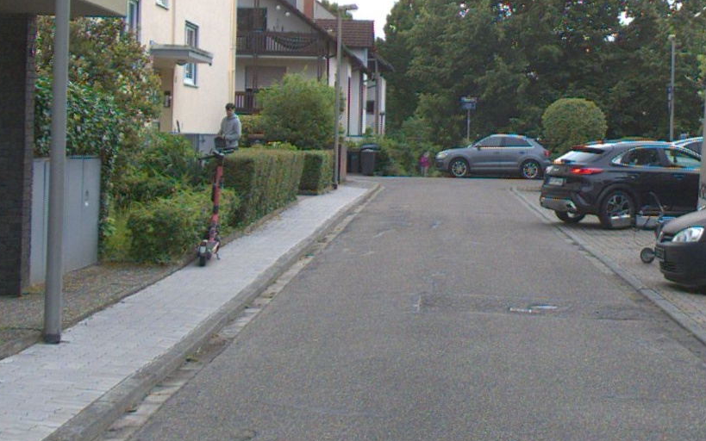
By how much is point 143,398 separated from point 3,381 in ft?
2.61

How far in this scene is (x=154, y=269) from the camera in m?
14.6

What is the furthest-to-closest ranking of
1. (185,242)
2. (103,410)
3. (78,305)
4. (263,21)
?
(263,21), (185,242), (78,305), (103,410)

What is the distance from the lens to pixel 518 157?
50426mm

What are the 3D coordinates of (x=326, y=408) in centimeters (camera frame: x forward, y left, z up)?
(786, 15, -100)

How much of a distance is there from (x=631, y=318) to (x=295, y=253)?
6.28 meters

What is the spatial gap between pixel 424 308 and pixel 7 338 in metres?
3.99

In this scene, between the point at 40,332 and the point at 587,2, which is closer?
the point at 40,332

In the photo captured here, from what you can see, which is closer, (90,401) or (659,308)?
(90,401)

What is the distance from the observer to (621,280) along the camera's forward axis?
1534 cm

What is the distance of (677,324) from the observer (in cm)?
1184

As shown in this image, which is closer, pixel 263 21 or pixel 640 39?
pixel 640 39

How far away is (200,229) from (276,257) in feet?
3.39

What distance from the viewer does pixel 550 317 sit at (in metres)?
11.9

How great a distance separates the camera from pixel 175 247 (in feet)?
49.5

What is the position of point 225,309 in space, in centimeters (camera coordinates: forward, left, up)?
(1203, 108, -72)

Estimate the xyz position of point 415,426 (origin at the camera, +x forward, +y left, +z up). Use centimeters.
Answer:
(723, -33, -101)

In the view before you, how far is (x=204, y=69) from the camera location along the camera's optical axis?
3365cm

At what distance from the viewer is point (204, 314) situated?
11.6 m

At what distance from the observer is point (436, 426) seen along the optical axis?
724cm

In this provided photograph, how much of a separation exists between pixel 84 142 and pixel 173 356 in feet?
14.7

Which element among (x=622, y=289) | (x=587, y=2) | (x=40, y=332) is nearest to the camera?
(x=40, y=332)

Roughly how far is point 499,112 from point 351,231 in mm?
34694
